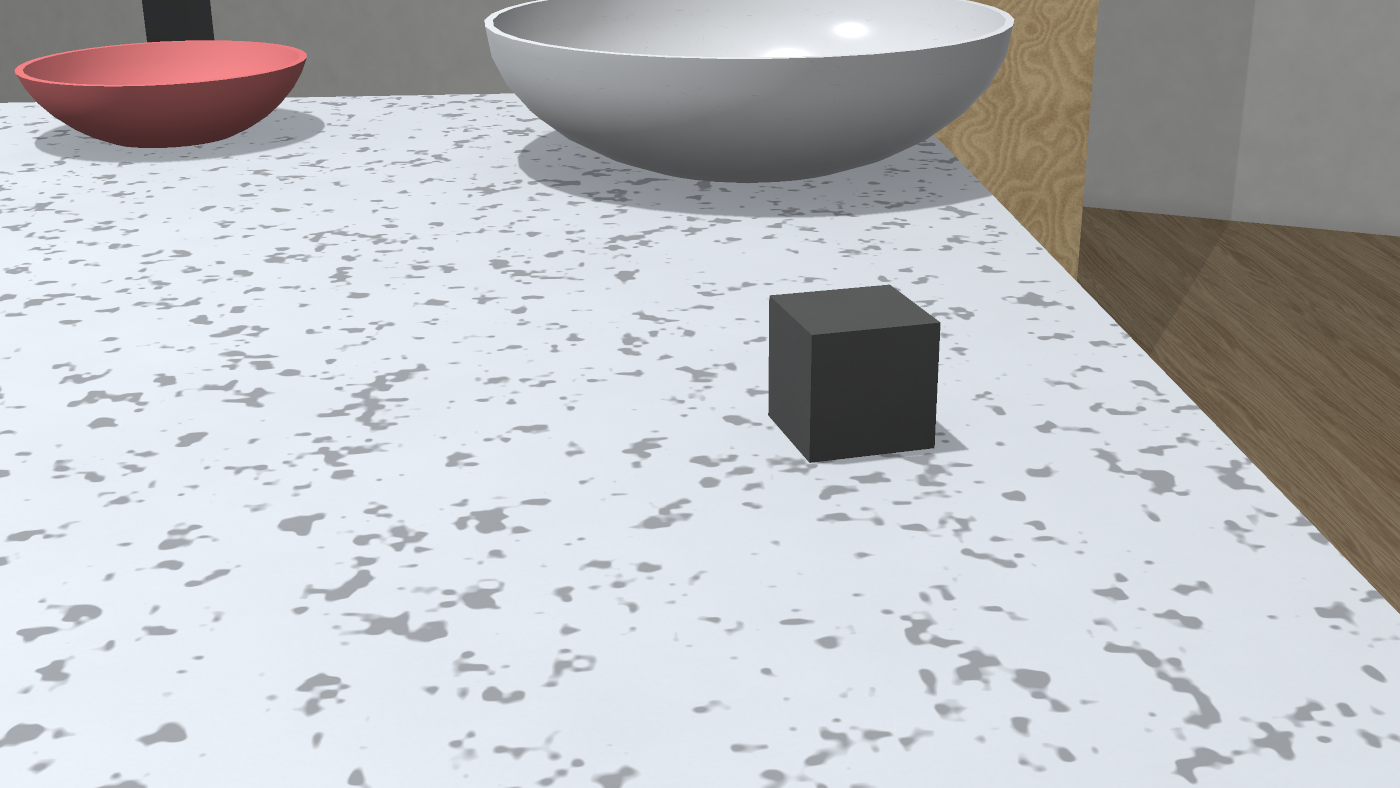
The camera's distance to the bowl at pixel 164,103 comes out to 60 centimetres.
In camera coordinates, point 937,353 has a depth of 33 centimetres.
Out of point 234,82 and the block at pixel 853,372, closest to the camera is the block at pixel 853,372.
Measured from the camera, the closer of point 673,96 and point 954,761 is point 954,761.
